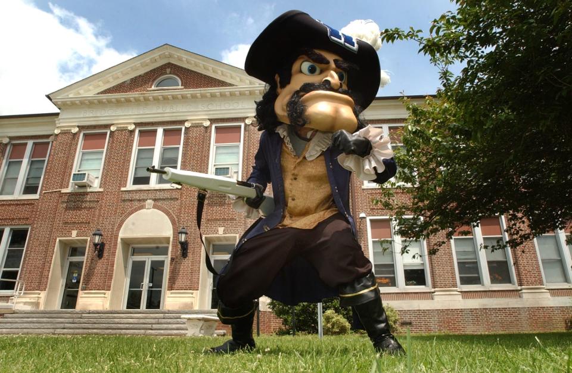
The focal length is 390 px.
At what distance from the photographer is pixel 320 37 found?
290cm

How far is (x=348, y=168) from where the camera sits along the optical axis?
8.59 ft

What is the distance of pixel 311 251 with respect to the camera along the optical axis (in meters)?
2.65

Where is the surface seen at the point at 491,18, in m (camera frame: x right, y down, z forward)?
(2.53, -2.07, 4.76)

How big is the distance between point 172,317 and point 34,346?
8570 mm

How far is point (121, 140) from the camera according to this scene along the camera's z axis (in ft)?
48.8

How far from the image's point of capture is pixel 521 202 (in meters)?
7.01

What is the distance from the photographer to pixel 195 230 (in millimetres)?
13172

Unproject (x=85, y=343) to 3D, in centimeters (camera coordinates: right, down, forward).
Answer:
(-190, 149, 368)

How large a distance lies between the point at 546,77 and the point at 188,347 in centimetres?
471

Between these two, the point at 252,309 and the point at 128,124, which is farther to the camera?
the point at 128,124

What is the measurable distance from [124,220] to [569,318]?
595 inches

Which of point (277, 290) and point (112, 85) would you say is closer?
point (277, 290)

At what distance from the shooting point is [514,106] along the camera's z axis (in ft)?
15.6

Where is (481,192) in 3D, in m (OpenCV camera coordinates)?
(3.55, 0.10, 7.02)

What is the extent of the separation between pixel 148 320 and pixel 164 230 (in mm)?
3301

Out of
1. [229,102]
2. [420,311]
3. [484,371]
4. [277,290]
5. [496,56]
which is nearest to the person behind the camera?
[484,371]

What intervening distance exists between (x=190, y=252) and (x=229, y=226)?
1540 mm

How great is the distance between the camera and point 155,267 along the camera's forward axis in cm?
1359

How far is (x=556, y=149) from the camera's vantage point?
19.7 ft

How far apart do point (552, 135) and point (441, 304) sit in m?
8.53

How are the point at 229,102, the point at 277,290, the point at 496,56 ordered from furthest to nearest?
the point at 229,102 → the point at 496,56 → the point at 277,290

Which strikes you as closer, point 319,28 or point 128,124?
point 319,28
